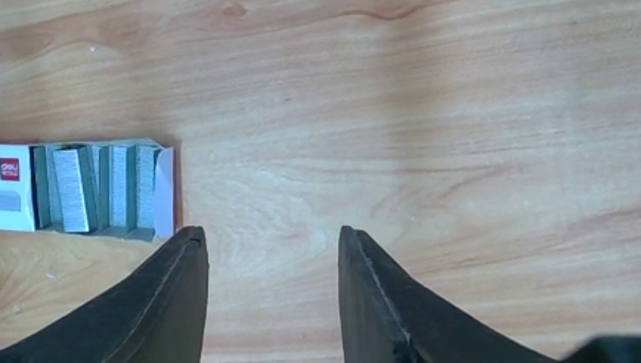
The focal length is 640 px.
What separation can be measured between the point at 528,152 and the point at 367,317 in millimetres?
156

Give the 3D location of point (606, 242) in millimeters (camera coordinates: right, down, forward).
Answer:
(102, 22, 236)

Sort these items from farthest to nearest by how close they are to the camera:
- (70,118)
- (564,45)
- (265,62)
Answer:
(70,118) → (265,62) → (564,45)

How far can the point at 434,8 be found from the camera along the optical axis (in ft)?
0.75

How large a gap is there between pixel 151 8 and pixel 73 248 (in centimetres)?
11.3

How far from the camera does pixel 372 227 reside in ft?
0.82

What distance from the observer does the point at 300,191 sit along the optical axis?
0.25 metres

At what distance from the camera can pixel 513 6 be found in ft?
0.74

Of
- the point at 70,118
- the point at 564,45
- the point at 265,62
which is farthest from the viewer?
the point at 70,118

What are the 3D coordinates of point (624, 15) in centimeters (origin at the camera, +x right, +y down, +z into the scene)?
(10.1, -5.6, 21.9)

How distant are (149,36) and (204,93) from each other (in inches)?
1.28

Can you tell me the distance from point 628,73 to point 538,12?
0.04 m

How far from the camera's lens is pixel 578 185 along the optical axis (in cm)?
23.3

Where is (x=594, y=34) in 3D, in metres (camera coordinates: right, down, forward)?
(0.093, -0.050, 0.222)

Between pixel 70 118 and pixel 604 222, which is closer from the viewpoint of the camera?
pixel 604 222

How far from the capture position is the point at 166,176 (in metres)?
0.26

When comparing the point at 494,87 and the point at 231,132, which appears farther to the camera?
the point at 231,132

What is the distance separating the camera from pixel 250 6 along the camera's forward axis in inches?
9.49

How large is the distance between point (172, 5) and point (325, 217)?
0.10m

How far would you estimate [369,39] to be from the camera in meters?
0.23

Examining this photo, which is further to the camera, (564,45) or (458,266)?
(458,266)

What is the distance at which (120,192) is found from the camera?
26.2 cm

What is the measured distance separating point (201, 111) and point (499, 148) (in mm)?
116
